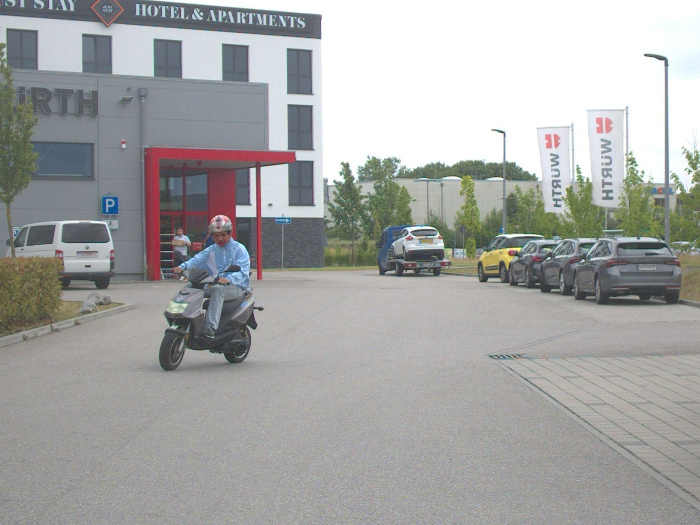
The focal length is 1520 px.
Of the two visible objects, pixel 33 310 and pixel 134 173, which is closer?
pixel 33 310

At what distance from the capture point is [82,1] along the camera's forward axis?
7988cm

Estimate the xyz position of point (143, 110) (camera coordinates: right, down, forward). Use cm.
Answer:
(-678, -498, 4994)

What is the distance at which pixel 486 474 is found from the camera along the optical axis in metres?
9.60

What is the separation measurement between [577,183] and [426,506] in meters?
60.2

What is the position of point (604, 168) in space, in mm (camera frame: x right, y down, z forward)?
(10102, -3703, 60248)

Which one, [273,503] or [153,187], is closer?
[273,503]

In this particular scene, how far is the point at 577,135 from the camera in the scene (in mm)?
67421

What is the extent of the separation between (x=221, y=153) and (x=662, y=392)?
122 ft

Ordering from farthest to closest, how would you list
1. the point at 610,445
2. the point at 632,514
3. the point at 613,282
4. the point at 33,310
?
1. the point at 613,282
2. the point at 33,310
3. the point at 610,445
4. the point at 632,514

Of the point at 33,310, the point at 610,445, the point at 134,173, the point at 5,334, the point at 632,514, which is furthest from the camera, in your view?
the point at 134,173

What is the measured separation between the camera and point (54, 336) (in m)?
22.4

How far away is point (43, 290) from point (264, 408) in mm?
10799

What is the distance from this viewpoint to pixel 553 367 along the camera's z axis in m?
17.3

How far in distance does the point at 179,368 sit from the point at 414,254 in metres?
53.2

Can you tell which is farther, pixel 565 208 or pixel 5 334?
pixel 565 208

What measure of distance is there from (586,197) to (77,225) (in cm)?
2667

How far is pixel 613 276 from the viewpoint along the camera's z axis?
1306 inches

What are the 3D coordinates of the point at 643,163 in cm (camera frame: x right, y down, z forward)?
(1167, -390, 6029)

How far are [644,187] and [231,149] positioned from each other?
16.3 meters

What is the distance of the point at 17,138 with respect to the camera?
107 ft

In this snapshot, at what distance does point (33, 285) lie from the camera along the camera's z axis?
73.3 ft

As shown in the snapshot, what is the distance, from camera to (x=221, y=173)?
2194 inches
